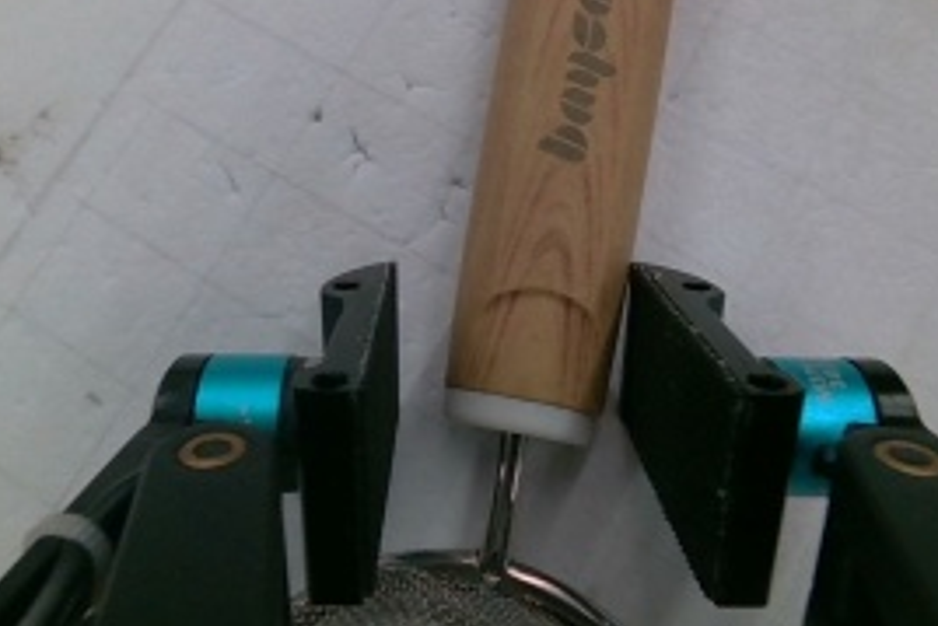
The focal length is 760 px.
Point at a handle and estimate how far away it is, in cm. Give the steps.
Location: (582, 82)
Endpoints: (483, 133), (645, 161)
Span in the image = √((645 − 483)² + (161 − 133)²) = 164 px
Real span ≈ 2.4 cm
Distance from the camera = focal length × real span ÷ span in the image = 760 × 2.4 ÷ 164 = 11.1 cm
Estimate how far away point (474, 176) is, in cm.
12.0
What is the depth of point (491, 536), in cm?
10.1
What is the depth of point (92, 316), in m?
0.119
